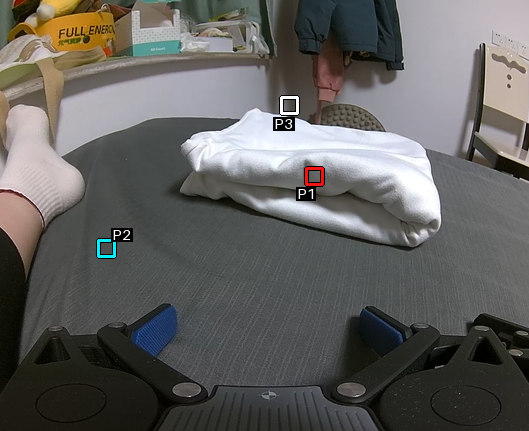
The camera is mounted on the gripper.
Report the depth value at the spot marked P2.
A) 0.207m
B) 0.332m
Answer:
A
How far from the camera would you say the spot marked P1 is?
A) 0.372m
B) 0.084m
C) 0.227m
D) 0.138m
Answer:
C
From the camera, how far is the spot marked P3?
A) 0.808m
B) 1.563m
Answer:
B
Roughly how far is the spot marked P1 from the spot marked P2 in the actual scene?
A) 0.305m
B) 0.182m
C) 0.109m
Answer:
B
